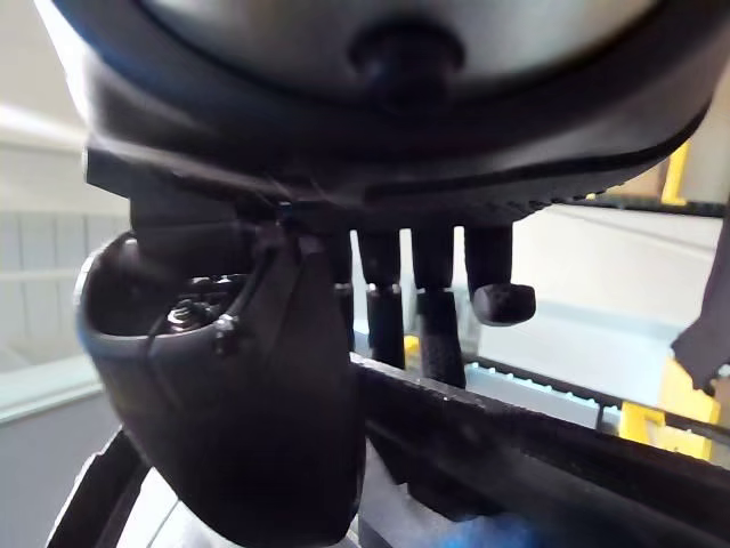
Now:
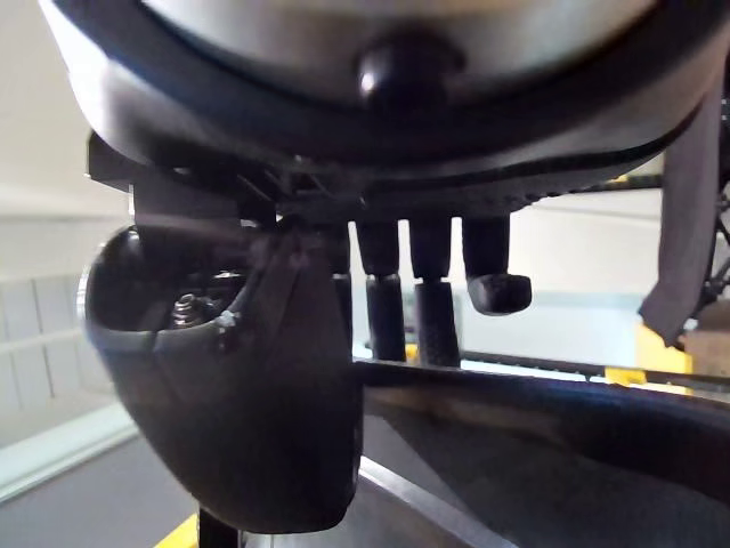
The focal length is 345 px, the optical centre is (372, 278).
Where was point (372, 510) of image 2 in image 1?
out of view
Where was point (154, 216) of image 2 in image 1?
moved
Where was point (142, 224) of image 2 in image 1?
on the gripper
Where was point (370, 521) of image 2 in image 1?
out of view
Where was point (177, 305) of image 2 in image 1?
on the gripper
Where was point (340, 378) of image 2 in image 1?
on the gripper
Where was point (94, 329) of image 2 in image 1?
on the gripper
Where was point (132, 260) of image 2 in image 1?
on the gripper
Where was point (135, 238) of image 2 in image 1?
on the gripper
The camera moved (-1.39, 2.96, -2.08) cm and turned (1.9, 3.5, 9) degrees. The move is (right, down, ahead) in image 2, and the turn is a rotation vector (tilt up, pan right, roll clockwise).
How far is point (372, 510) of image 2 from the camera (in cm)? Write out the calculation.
Same point in image 1: out of view, so can't triangulate
Depth ≈ 8.2 cm
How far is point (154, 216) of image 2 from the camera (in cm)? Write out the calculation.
Same point in image 1: it moved, so can't triangulate
Depth ≈ 6.4 cm
